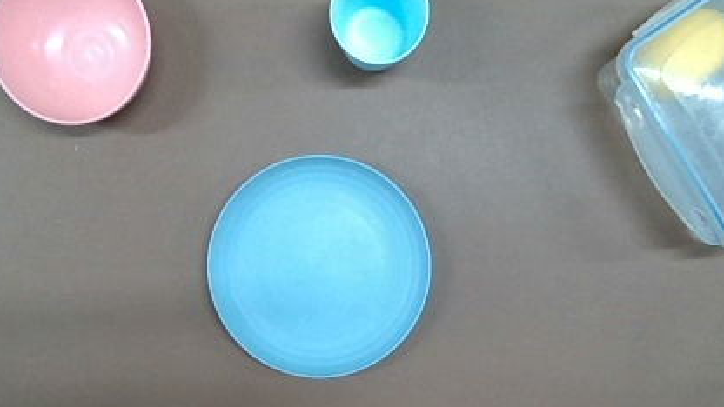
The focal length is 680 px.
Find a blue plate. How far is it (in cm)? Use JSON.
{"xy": [319, 247], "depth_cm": 61.9}
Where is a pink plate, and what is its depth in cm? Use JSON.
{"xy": [68, 30], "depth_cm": 58.4}
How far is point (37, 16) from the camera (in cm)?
56.9
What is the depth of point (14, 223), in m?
0.624
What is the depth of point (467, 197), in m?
0.614
